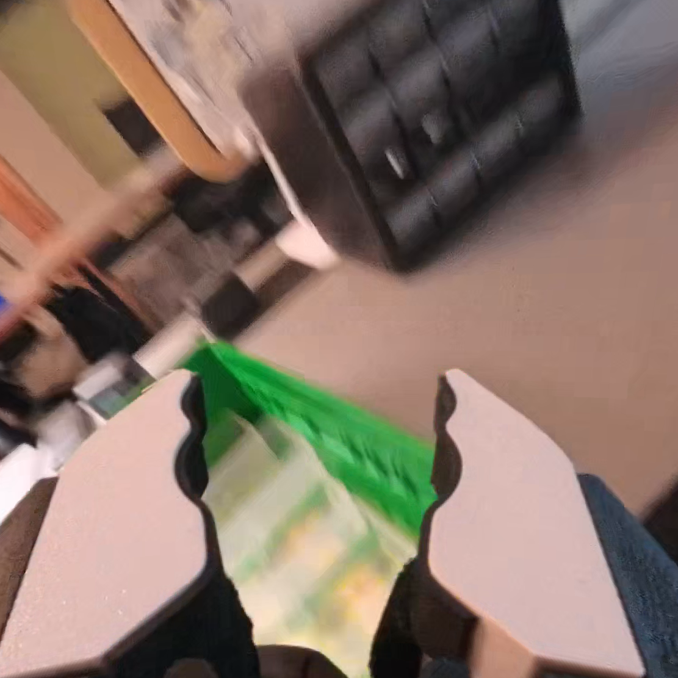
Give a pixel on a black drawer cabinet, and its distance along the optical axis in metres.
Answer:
[440, 78], 0.490 metres

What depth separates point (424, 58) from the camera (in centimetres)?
47.6

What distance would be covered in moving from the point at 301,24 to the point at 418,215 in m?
0.281

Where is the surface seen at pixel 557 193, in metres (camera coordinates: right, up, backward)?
(0.207, 0.130, -0.503)

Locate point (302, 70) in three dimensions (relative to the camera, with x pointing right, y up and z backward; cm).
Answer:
(-3.0, 20.1, -42.0)

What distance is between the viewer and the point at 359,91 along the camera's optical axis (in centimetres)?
45.5

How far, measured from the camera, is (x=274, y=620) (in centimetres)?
28.4

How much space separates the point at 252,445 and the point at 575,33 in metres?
0.766

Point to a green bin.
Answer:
(345, 436)

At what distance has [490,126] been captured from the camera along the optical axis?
0.529 m

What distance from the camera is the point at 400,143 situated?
0.489m

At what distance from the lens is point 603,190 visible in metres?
0.470

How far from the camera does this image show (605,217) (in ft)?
1.442

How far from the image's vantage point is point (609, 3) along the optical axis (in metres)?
0.810
